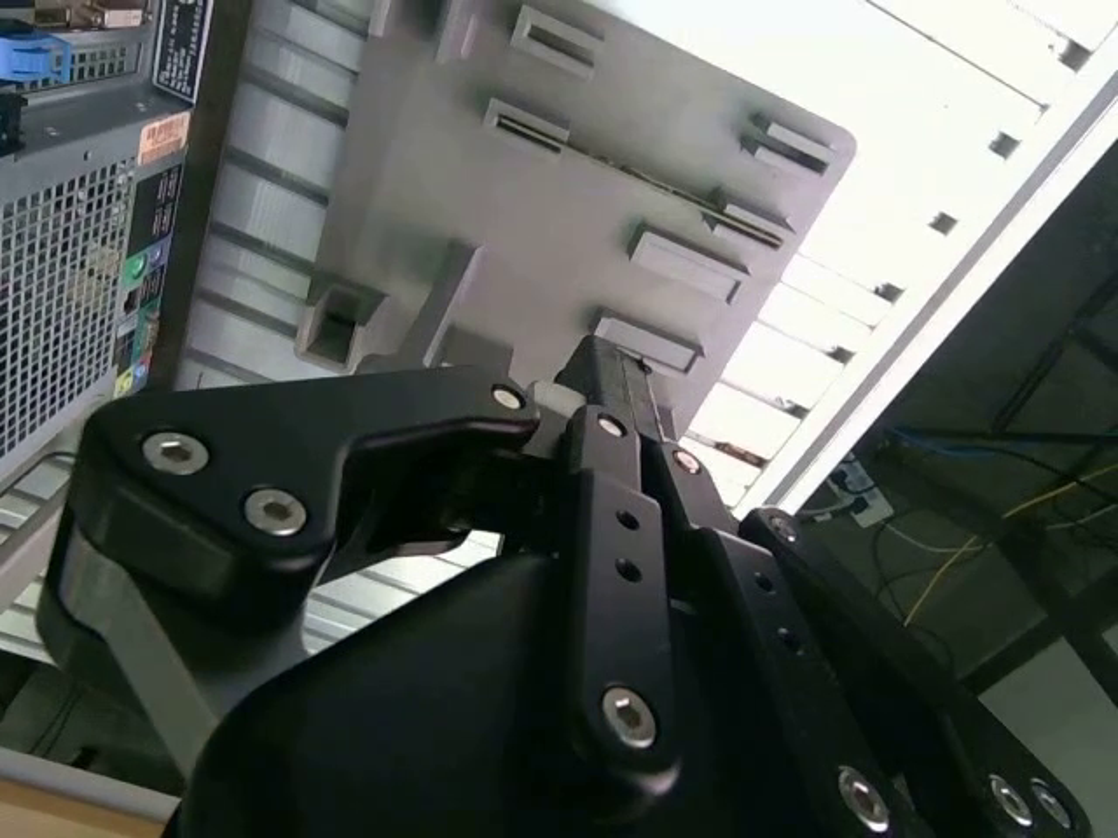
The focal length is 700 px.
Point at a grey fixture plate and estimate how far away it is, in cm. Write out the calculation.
Pixel: (428, 178)
Opposite edges: (352, 101), (762, 301)
Size in pixels = √((762 - 352)² + (301 - 101)²) = 456 px
Real size ≈ 21.5 cm
Depth = focal length × real size / size in pixels = 700 × 21.5 / 456 = 33.0 cm
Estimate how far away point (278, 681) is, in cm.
6.2
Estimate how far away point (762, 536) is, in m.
0.12
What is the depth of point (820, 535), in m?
1.45
